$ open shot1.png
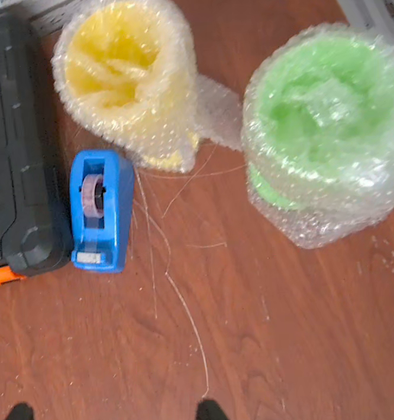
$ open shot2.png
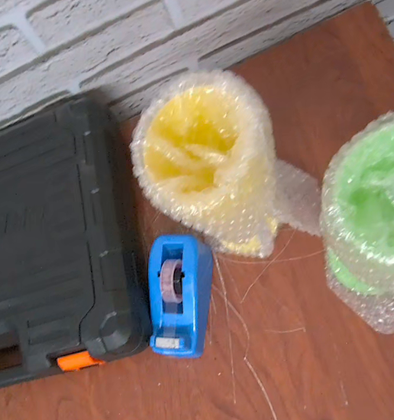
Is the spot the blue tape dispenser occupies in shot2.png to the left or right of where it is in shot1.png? right
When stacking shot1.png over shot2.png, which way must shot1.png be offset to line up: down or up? down
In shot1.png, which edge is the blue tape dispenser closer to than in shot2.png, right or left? left
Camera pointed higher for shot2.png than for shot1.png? yes
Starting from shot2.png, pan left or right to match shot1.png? right
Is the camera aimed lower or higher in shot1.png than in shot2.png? lower
